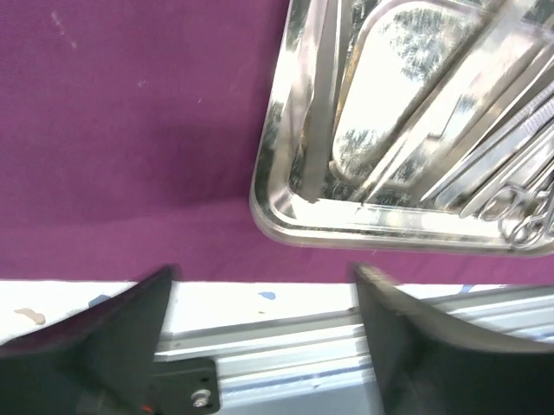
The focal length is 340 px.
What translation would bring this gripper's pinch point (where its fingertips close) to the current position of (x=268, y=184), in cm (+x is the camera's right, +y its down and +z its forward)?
(0.1, -3.8, 3.3)

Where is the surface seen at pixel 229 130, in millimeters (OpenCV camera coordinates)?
(-25, -38, 160)

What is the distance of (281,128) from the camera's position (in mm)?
165

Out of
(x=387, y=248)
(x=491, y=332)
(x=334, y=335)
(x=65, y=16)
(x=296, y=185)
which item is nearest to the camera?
(x=491, y=332)

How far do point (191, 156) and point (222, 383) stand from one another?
20.6cm

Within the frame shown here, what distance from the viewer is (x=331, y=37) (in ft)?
0.478

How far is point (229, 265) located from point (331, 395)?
0.200 meters

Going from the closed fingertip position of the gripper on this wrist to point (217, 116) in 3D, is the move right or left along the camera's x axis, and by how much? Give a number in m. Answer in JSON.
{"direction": "left", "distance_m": 0.022}

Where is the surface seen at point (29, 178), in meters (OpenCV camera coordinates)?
(-0.117, -0.015, 0.155)

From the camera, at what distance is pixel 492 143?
0.195 m

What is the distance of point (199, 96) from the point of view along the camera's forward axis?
14.9 centimetres

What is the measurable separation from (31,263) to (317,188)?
16.1 cm

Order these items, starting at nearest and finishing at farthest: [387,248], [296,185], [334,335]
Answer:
[296,185] → [387,248] → [334,335]

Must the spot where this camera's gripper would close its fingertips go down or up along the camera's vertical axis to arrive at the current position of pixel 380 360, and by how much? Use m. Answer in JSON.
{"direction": "down", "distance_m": 0.021}

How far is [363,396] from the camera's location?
33.9cm

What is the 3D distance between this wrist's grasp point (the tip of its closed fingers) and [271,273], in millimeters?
73

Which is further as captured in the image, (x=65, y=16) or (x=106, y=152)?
(x=106, y=152)

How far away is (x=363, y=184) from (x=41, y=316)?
0.690 feet

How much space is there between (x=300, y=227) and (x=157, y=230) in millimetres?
81

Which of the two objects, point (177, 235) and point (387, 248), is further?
point (387, 248)

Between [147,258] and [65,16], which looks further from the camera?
[147,258]

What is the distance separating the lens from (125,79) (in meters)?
0.139

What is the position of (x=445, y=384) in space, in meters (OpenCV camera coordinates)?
(0.031, 0.033, 0.063)

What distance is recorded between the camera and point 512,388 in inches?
1.96

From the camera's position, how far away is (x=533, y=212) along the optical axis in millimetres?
234

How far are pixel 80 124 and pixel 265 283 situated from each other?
0.140 meters

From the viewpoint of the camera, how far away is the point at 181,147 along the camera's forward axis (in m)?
0.160
